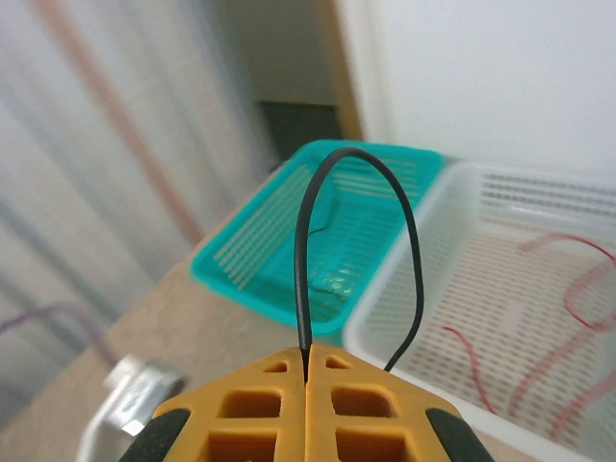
Operator: The spot at pixel <74, 94> — depth, in inches? Round it. Write numbers in words.
Robot: Twenty-three inches
Operator: Identify whichever of the spot at pixel <16, 22> and the spot at pixel <132, 52> lies farther from the camera.
Robot: The spot at pixel <132, 52>
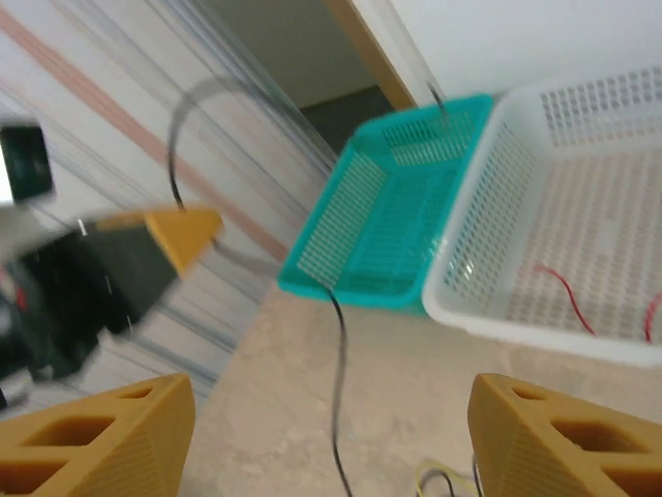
Operator: The spot at pixel <63, 92> — depth, in inches? Round it. Write numbers in words.
Robot: Twenty-five inches
Operator: Identify whichever of the spot at pixel <485, 144> and the spot at pixel <636, 456> lies farther from the camera.
Robot: The spot at pixel <485, 144>
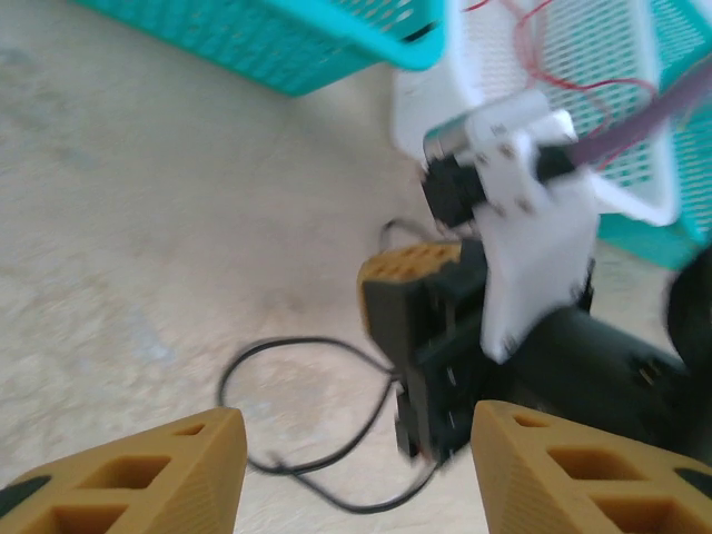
Operator: The spot at pixel <664, 134> — depth, in inches? Round it. Write numbers in words.
Robot: Fifteen inches
Operator: Identify whichever of the spot at pixel <72, 139> and the spot at pixel <416, 495> lies farther from the camera.
Robot: The spot at pixel <416, 495>
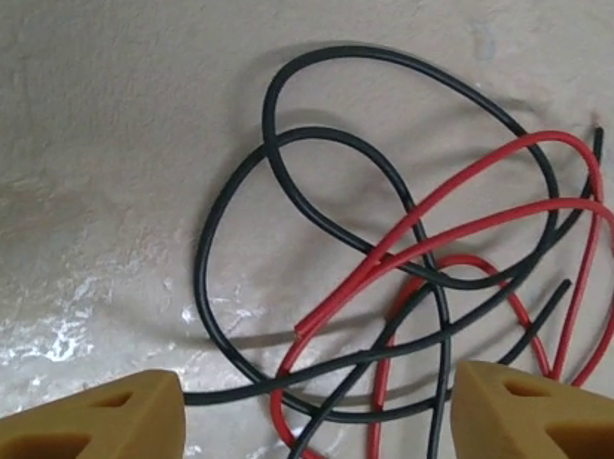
Operator: The spot at pixel <443, 410> — depth, in inches? Round it. Write numbers in words.
Robot: Eight inches
Operator: Identify whichever of the spot at pixel <164, 159> and the spot at pixel <167, 428> lies farther from the camera.
Robot: The spot at pixel <164, 159>
